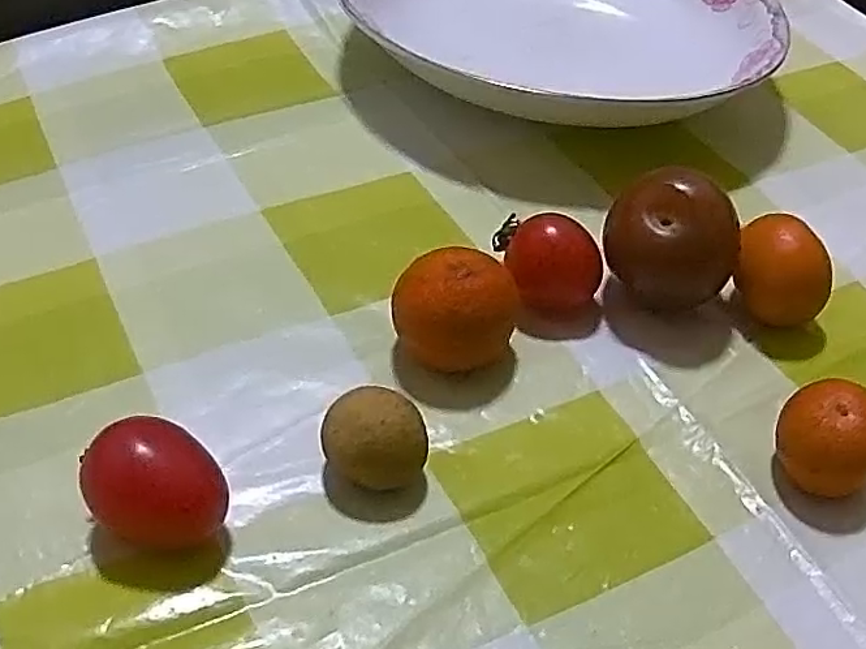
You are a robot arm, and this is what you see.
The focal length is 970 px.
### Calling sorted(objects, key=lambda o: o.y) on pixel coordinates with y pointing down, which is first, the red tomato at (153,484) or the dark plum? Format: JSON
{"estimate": "the dark plum"}

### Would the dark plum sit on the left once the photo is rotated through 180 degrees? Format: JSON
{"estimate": "yes"}

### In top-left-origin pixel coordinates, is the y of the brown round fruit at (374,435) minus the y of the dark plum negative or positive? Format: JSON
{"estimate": "positive"}

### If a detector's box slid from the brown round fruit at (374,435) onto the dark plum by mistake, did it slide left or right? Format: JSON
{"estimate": "right"}

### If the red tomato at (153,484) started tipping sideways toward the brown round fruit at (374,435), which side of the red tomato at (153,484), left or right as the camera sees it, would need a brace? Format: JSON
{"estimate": "right"}

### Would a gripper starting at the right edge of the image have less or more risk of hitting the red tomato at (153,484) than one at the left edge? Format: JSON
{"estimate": "less"}

